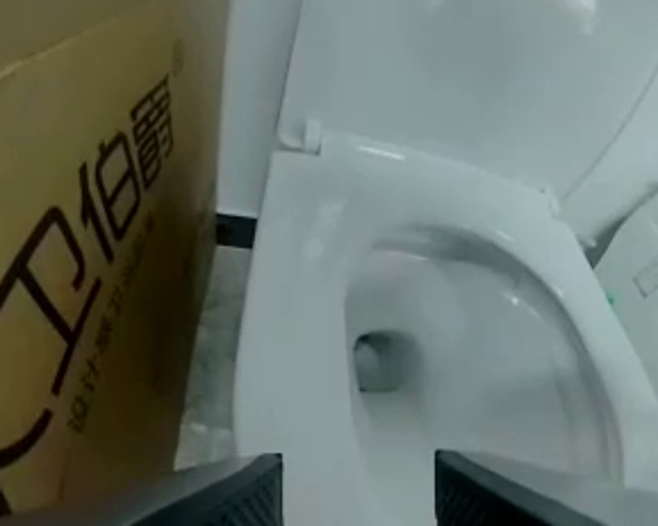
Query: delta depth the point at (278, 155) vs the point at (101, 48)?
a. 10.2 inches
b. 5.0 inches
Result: b
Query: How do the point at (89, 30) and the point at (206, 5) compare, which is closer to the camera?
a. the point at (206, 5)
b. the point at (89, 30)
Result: b
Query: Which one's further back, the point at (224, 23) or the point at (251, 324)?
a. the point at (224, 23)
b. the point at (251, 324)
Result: a
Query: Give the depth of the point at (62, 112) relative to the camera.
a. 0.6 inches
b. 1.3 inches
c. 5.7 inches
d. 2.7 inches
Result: c
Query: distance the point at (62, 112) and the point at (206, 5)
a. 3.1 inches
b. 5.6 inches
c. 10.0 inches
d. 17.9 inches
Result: c
